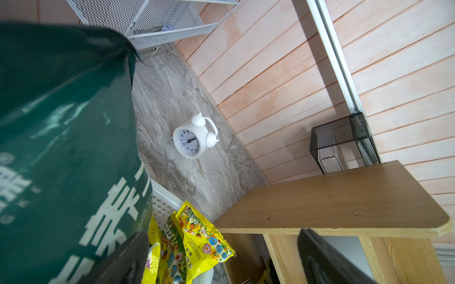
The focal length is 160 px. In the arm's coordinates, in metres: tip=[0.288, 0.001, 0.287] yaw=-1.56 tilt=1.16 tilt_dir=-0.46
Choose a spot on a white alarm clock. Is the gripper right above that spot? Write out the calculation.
White alarm clock: pixel (192, 137)
Where the gripper would land: (105, 234)
Offset right in the picture ≈ 0.109 m
Offset up in the picture ≈ 0.196 m
Picture right, in the arm's axes = (cos(yaw), sin(yaw)) = (cos(-1.56), sin(-1.56)) = (0.011, -1.000)
Picture up, in the arm's axes = (-sin(yaw), cos(yaw)) = (1.000, 0.011)
Move = offset right × picture right + offset up × picture up = 0.109 × (0.011, -1.000) + 0.196 × (1.000, 0.011) = (0.197, -0.107) m
Goal = tip + move = (0.288, 0.001) + (0.197, -0.107) = (0.485, -0.106) m
Distance to move = √(0.197² + (-0.107)²) = 0.224 m
Lined up (within 0.02 m)? 0.224 ≥ 0.02, so no
